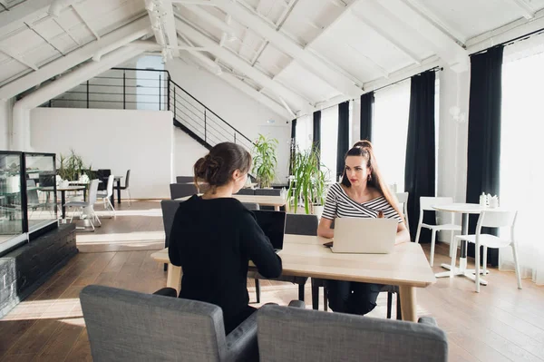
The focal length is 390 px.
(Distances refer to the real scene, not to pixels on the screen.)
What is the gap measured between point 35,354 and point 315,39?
6.21 meters

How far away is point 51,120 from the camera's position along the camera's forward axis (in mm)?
10375

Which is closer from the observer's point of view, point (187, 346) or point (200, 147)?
point (187, 346)

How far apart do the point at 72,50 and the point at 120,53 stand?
4.18ft

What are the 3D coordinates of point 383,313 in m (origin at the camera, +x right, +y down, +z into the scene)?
(0.86, 1.01, 3.02)

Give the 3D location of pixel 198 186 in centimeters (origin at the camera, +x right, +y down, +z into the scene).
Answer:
(-30, 2, 157)

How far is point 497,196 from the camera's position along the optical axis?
4.30 metres

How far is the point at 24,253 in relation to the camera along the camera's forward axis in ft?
10.5

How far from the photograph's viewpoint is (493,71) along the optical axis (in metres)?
4.39

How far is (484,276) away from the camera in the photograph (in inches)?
157

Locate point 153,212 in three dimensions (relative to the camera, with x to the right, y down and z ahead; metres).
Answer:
(-2.54, 0.68, 8.43)

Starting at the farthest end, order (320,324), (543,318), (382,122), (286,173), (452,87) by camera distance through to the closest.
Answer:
(286,173) > (382,122) > (452,87) > (543,318) > (320,324)

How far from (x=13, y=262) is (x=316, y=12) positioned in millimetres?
5406

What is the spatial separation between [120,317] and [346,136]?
806 cm

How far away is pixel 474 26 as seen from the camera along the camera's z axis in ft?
15.2

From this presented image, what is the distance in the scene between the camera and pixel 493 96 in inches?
173

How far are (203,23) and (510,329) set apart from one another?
8852mm

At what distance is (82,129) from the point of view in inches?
414

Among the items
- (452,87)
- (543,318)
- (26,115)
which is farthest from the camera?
(26,115)

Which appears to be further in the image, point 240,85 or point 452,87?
point 240,85

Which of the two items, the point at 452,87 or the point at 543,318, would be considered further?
the point at 452,87

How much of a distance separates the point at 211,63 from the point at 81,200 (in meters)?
5.46

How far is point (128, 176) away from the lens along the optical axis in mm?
9438
